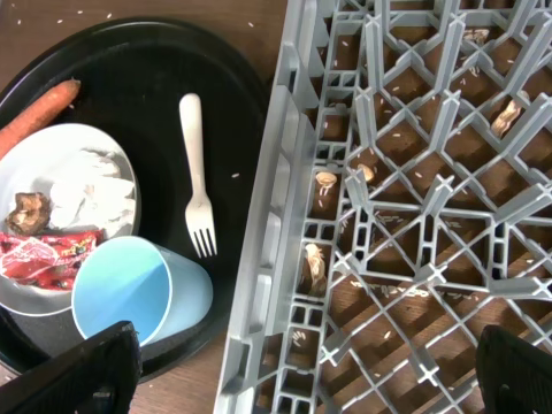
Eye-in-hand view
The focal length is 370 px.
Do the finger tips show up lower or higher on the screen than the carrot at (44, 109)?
lower
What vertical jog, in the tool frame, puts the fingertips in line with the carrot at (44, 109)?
up 3 mm
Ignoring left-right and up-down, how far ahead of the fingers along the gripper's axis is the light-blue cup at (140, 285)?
roughly 180 mm
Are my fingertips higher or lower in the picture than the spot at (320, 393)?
higher
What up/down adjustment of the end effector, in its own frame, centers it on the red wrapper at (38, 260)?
down 123 mm
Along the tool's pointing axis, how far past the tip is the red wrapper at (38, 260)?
roughly 228 mm
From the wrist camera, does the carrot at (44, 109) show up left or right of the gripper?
left
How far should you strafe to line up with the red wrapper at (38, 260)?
left 255 mm
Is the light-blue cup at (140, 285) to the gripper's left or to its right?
left
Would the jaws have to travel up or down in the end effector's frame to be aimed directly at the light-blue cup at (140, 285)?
down
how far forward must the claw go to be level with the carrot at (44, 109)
roughly 320 mm
